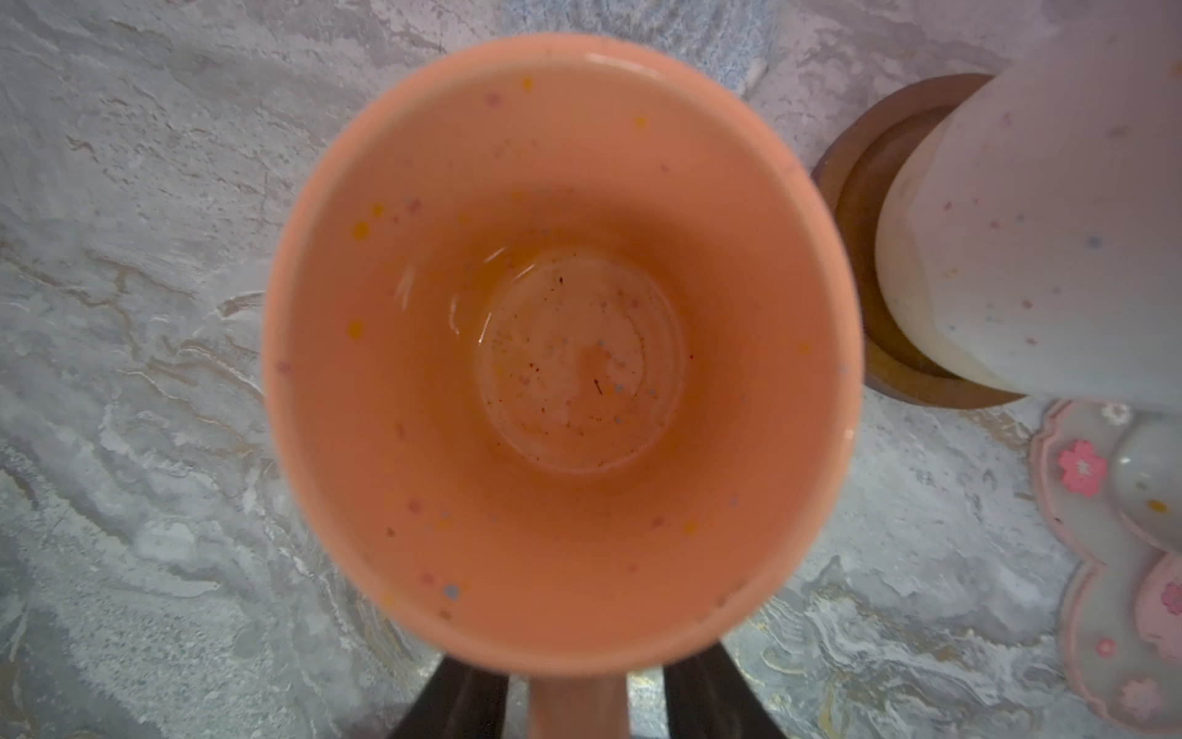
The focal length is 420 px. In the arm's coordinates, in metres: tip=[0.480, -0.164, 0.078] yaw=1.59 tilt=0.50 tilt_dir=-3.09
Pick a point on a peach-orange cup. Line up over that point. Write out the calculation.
Peach-orange cup: at (556, 358)
Spot straight below the gripper: (584, 511)
Gap right in the image ≈ -0.010 m
Gap up in the image ≈ 0.054 m
Image right, in the arm's axes = (cos(yaw), sin(yaw)) = (cos(1.59), sin(1.59)) = (-0.019, 1.000)
Image up, in the arm's axes = (-sin(yaw), cos(yaw)) = (-1.000, -0.019)
Move = gap right × image right + gap up × image up = -0.010 × (-0.019, 1.000) + 0.054 × (-1.000, -0.019) = (-0.054, -0.011) m
Goal = tip + move = (0.480, -0.164) + (-0.054, -0.011) = (0.426, -0.175) m
Distance to move = √((-0.054)² + (-0.011)²) = 0.055 m
Already lined up (within 0.02 m)? 0.055 ≥ 0.02, so no
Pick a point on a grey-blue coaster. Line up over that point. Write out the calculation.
Grey-blue coaster: at (639, 31)
Spot straight below the gripper: (584, 511)
Gap right in the image ≈ 0.020 m
Gap up in the image ≈ 0.167 m
Image right, in the arm's axes = (cos(yaw), sin(yaw)) = (cos(1.59), sin(1.59)) = (-0.019, 1.000)
Image up, in the arm's axes = (-sin(yaw), cos(yaw)) = (-1.000, -0.019)
Move = gap right × image right + gap up × image up = 0.020 × (-0.019, 1.000) + 0.167 × (-1.000, -0.019) = (-0.167, 0.017) m
Goal = tip + move = (0.480, -0.164) + (-0.167, 0.017) = (0.313, -0.147) m
Distance to move = √((-0.167)² + 0.017²) = 0.168 m
Already lined up (within 0.02 m)? 0.168 ≥ 0.02, so no
